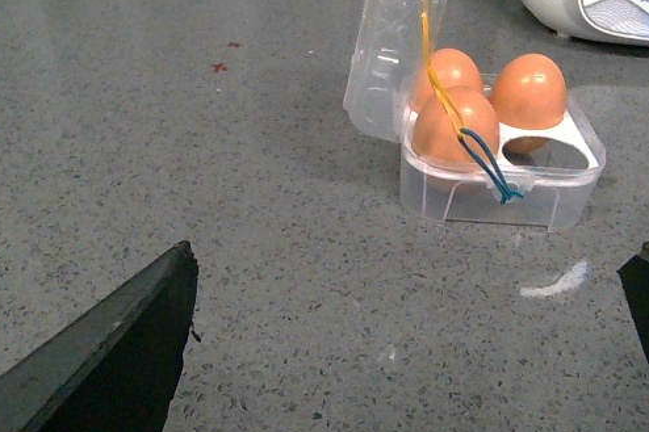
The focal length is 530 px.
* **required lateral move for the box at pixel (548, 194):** right
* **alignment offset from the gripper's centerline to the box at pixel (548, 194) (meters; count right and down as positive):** 0.08, 0.07
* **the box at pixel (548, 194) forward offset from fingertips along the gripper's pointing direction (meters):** 0.13
